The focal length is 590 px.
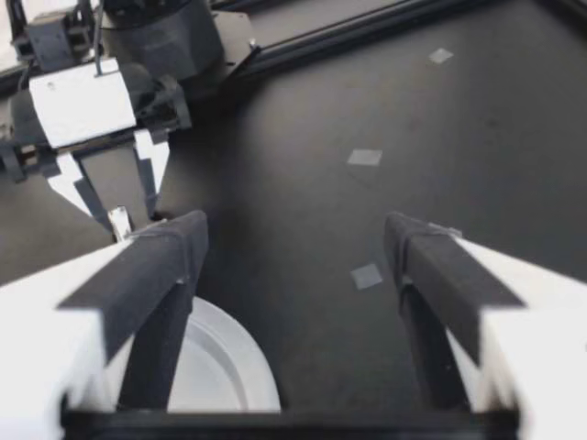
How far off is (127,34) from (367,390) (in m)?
0.440

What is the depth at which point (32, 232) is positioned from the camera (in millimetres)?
563

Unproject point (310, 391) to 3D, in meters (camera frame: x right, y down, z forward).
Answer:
(0.013, 0.105, 0.375)

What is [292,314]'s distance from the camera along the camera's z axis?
423 mm

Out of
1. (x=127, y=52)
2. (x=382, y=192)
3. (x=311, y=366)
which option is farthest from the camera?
(x=127, y=52)

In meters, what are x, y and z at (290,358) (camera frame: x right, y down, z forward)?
(0.000, 0.088, 0.396)

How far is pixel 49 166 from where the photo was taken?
1.444ft

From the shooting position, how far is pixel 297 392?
377 mm

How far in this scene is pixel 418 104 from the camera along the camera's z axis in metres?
0.573

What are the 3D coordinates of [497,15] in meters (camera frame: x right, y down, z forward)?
(0.235, -0.243, 0.663)

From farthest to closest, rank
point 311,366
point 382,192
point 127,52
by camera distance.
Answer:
point 127,52
point 382,192
point 311,366

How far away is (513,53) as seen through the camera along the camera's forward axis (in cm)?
60.1

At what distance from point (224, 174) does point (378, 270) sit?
7.85 inches

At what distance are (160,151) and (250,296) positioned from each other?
14.2 centimetres

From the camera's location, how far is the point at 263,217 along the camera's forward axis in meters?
0.505

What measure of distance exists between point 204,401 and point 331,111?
1.091 ft

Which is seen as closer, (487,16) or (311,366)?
(311,366)

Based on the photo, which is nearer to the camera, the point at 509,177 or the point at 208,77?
the point at 509,177

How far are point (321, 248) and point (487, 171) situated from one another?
0.154m

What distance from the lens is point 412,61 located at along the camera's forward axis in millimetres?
633

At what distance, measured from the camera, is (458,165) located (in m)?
0.497

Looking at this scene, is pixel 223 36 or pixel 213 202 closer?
pixel 213 202

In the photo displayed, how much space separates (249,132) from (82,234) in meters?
0.193
